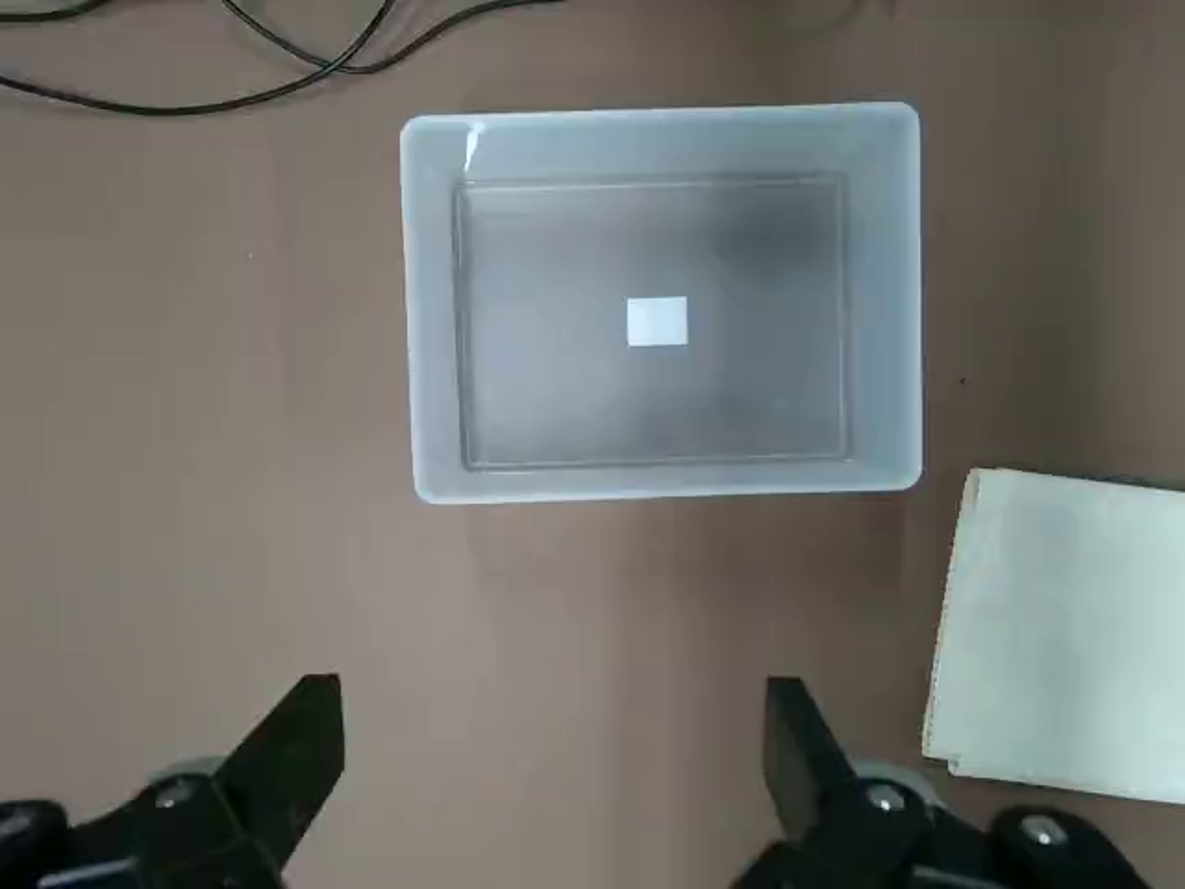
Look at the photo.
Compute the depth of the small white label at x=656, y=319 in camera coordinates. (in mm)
roughly 551 millimeters

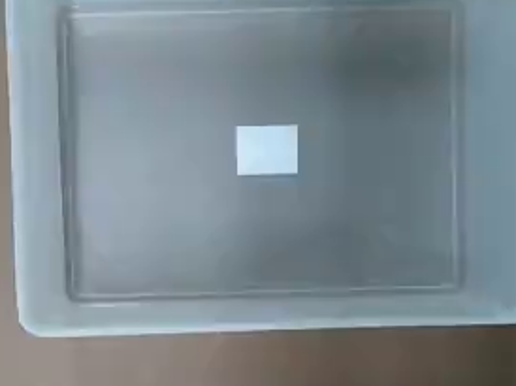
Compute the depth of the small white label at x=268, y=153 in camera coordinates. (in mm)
roughly 548 millimeters

